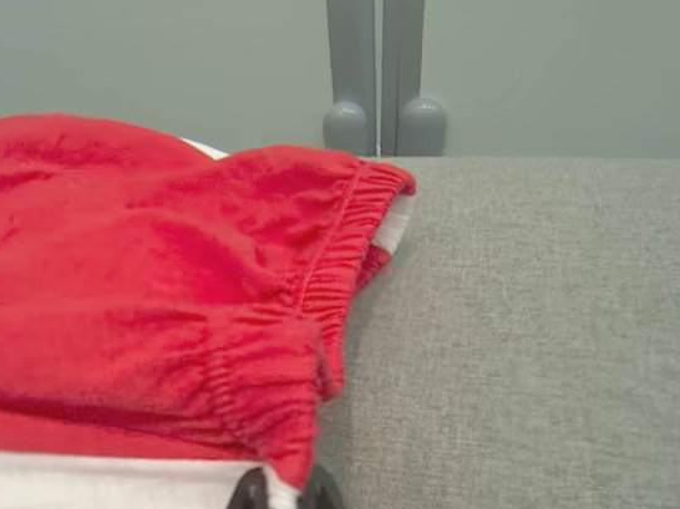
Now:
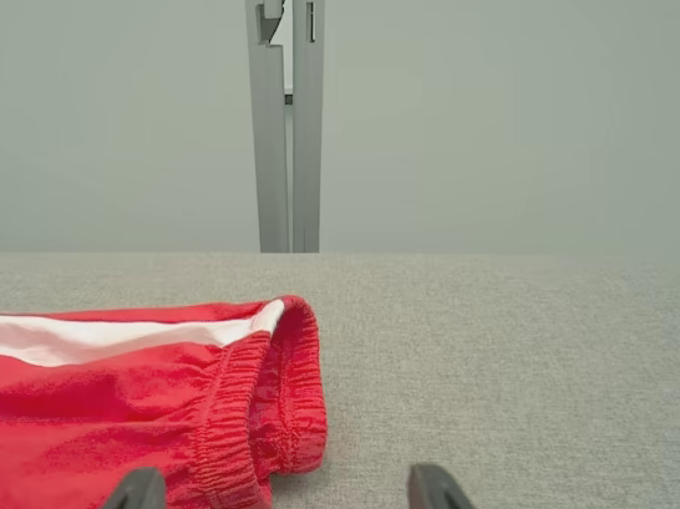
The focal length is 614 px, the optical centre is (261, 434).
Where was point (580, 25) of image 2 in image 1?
out of view
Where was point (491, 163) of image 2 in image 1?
out of view
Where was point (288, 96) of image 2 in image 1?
out of view
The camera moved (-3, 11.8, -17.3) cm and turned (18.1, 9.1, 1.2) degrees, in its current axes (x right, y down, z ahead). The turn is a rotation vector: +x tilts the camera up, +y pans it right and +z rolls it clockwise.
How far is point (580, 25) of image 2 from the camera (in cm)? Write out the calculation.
Match in image 1: out of view, so can't triangulate
Depth by eye ≈ 59.0 cm
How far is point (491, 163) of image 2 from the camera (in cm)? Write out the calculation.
Match in image 1: out of view, so can't triangulate
Depth by eye ≈ 67.8 cm
